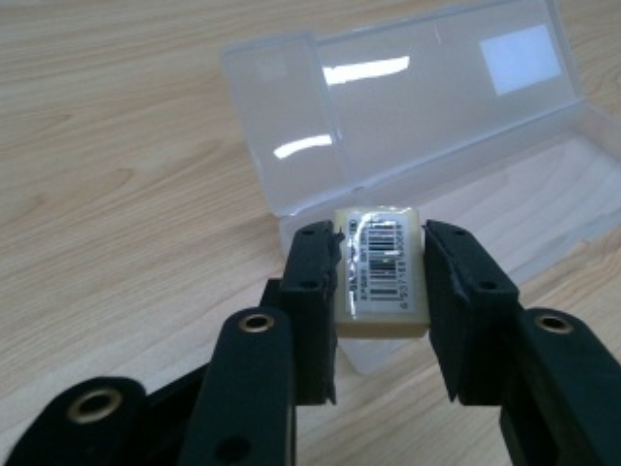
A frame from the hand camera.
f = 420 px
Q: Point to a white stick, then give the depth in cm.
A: No white stick in view, so I can't say.
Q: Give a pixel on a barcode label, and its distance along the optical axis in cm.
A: (x=383, y=272), 10.0 centimetres
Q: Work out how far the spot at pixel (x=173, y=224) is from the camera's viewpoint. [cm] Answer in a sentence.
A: The depth of the spot at pixel (x=173, y=224) is 20.8 centimetres.
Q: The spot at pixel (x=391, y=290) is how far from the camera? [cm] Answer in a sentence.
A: Measured from the camera, the spot at pixel (x=391, y=290) is 9.6 centimetres away.
